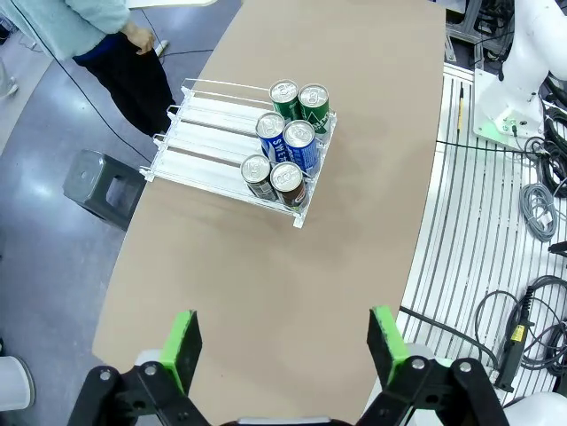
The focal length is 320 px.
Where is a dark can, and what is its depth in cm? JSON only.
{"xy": [286, 177], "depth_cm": 50.8}
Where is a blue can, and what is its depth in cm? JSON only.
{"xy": [299, 132], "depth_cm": 50.5}
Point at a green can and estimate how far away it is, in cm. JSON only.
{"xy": [284, 90], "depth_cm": 53.2}
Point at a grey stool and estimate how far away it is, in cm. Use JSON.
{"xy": [93, 172], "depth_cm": 132.0}
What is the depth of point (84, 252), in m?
1.69
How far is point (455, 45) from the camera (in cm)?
168.3
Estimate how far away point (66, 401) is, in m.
1.43
